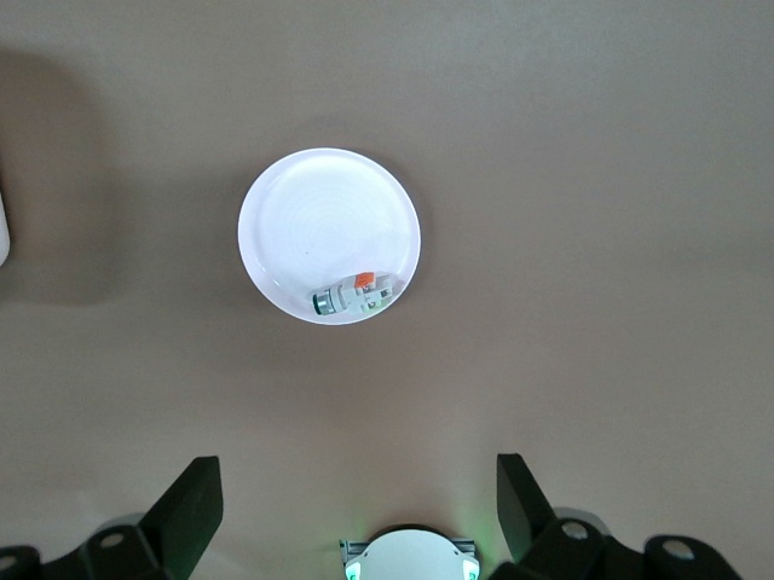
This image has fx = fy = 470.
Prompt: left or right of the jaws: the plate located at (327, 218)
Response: left

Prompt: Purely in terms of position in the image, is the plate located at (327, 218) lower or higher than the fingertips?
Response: higher

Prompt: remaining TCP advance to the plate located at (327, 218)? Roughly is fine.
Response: 32cm

